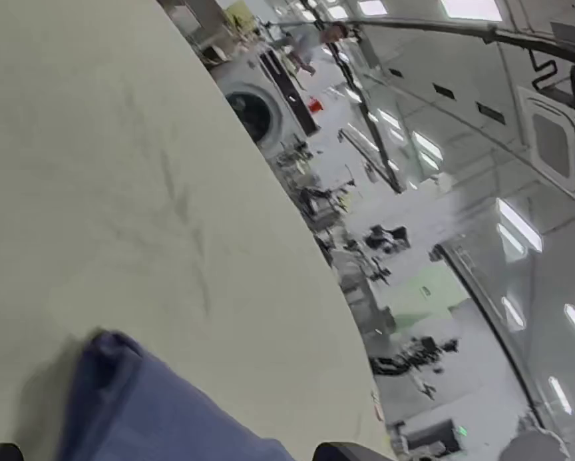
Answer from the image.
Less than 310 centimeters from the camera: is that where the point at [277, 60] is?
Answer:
yes
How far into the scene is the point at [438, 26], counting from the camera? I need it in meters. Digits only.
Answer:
5.287
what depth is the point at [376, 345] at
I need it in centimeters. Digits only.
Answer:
551.7
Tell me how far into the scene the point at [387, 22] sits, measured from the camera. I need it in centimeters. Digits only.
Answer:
697.1
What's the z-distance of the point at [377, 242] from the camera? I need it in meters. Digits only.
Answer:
5.502
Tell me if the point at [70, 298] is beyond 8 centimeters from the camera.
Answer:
yes
